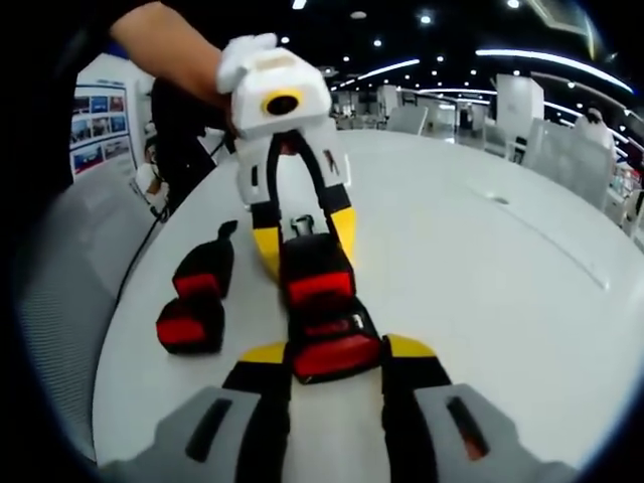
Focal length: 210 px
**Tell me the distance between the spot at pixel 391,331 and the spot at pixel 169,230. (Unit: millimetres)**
It comes to 391 millimetres.

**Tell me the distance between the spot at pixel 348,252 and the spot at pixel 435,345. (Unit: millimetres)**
It comes to 105 millimetres.

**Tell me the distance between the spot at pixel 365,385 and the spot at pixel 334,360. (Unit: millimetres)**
It comes to 29 millimetres.

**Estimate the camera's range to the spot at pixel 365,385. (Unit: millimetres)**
Its depth is about 104 millimetres.

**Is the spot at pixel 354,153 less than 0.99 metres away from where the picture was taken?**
Yes

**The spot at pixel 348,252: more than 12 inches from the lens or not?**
No

